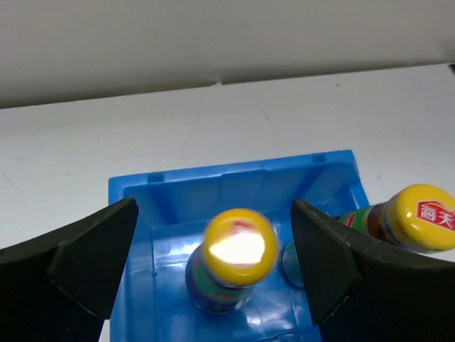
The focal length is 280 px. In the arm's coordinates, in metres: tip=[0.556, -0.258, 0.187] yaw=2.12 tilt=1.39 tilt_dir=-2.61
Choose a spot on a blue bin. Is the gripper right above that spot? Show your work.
Blue bin: at (178, 199)
Spot straight below the gripper: (203, 265)
Offset right in the picture ≈ -0.027 m
Offset up in the picture ≈ 0.042 m
Picture right, in the arm's axes = (cos(yaw), sin(yaw)) = (cos(2.12), sin(2.12)) = (-0.522, 0.853)
Picture up, in the arm's axes = (-sin(yaw), cos(yaw)) = (-0.853, -0.522)
Move = offset right × picture right + offset up × picture up = -0.027 × (-0.522, 0.853) + 0.042 × (-0.853, -0.522) = (-0.022, -0.045) m
Goal = tip + move = (0.556, -0.258) + (-0.022, -0.045) = (0.534, -0.303) m
Distance to move = √((-0.022)² + (-0.045)²) = 0.050 m
Lined up (within 0.02 m)? 0.050 ≥ 0.02, so no
